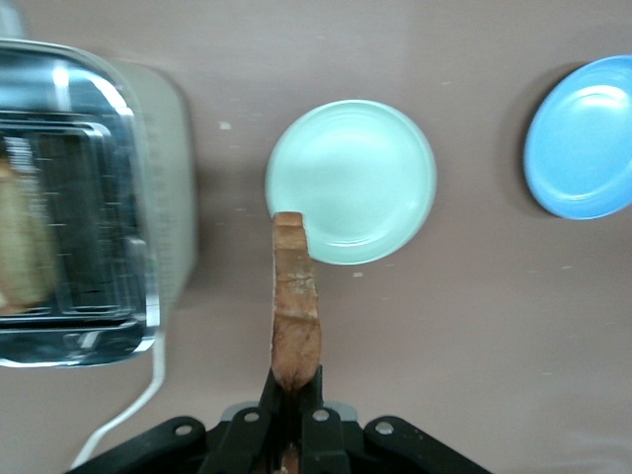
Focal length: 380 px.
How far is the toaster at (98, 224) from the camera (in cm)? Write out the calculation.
Actual size: about 24.2 cm
Opposite edges: (98, 56), (98, 363)
Apparent size = 363 - 56 = 307 px
Distance = focal length * actual size / apparent size = 380 * 24.2 / 307 = 30.0 cm
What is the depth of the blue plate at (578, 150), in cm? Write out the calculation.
Actual size: about 18.6 cm
Opposite edges: (578, 69), (578, 218)
Apparent size = 218 - 69 = 149 px
Distance = focal length * actual size / apparent size = 380 * 18.6 / 149 = 47.4 cm
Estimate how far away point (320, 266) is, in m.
0.514
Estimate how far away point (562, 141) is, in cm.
48.1
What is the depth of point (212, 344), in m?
0.537
